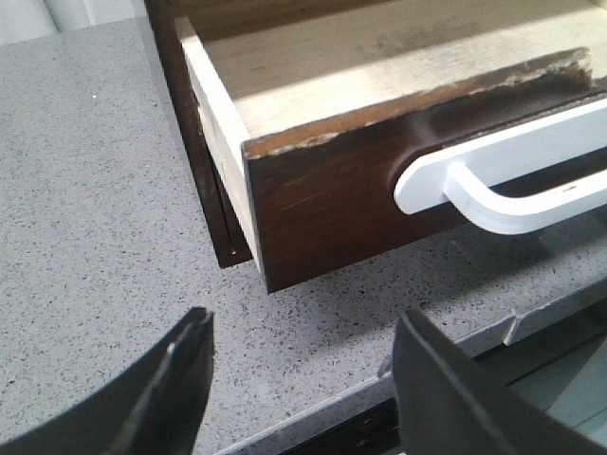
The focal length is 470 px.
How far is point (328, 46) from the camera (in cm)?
34.8
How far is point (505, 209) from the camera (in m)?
0.18
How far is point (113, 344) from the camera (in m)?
0.31
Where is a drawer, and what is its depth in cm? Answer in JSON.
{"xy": [323, 97], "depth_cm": 30.3}
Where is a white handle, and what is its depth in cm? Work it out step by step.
Location: (458, 174)
Edge pixels: (495, 132), (526, 231)
Size in the image = √((526 − 495)² + (231 − 132)²) = 104 px
Physical size ≈ 4.1 cm
Depth = focal length × physical size / size in the image = 470 × 4.1 / 104 = 18.5 cm
